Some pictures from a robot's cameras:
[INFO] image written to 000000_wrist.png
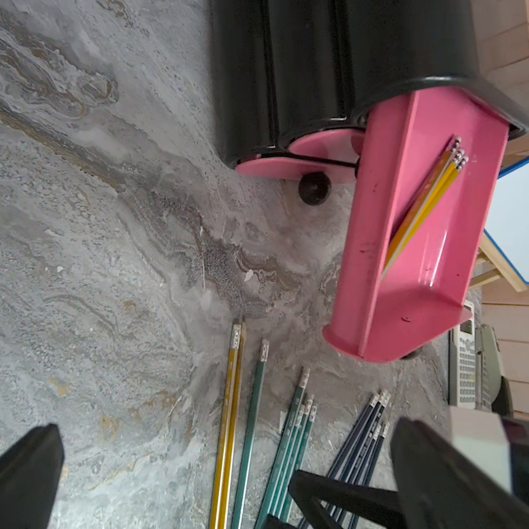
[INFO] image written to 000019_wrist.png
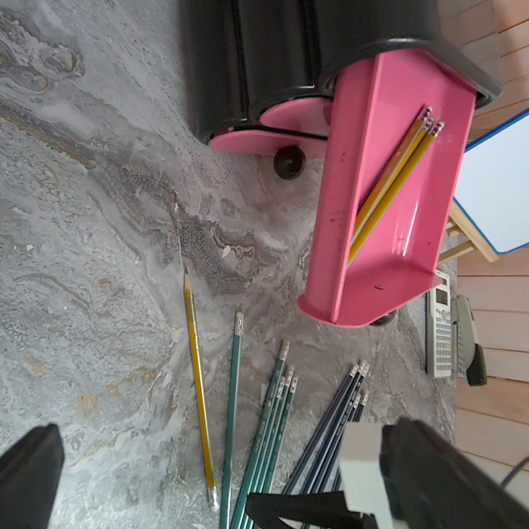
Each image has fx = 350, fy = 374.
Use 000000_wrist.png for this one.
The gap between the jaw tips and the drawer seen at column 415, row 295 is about twenty-seven centimetres.
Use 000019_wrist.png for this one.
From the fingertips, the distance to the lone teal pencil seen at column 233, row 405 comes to twenty-two centimetres.
